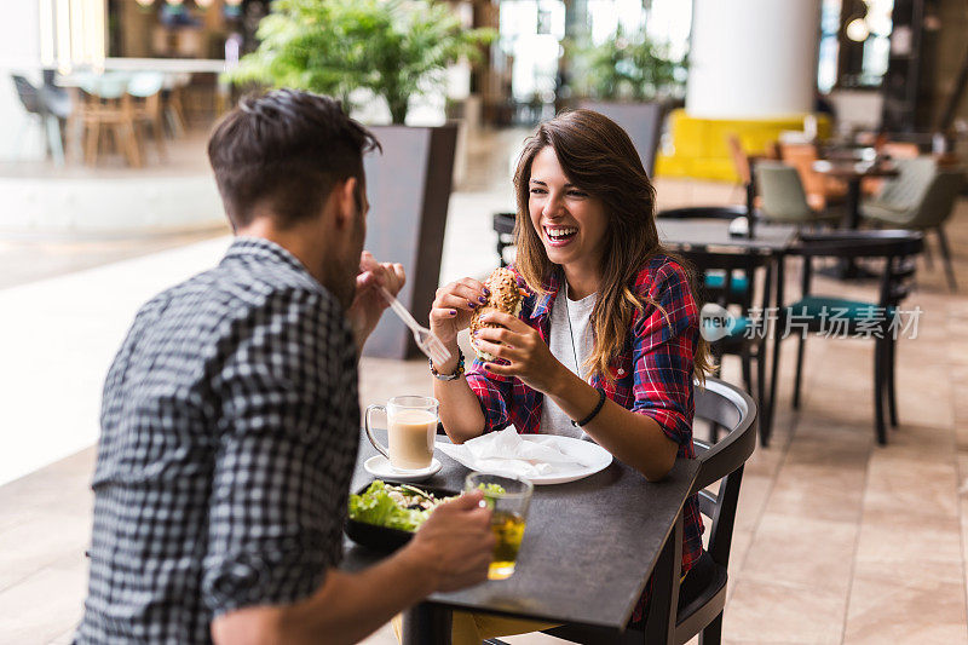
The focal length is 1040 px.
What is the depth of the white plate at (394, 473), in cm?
162.6
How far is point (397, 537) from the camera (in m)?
1.341
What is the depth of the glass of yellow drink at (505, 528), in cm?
125.9
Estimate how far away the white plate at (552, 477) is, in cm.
169.4
